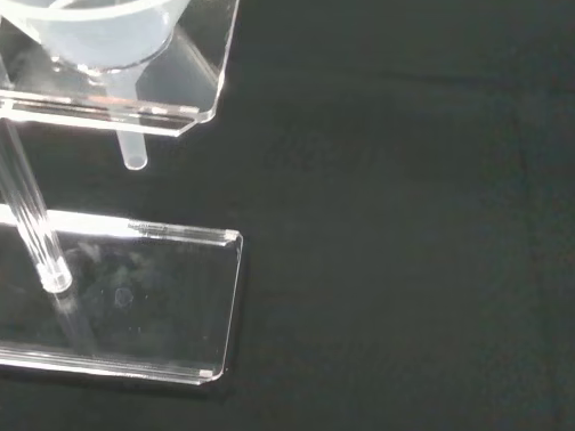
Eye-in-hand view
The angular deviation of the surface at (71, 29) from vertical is 26 deg.
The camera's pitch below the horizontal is 53 deg.
